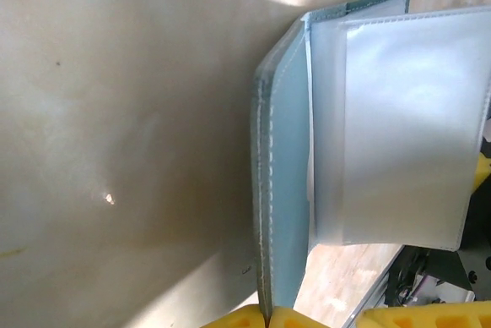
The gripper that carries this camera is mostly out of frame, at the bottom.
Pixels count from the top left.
**I need to know whether the translucent plastic sleeve located at (408, 123) is less than 20 centimeters from the hand's fingertips. Return a boolean.**
true

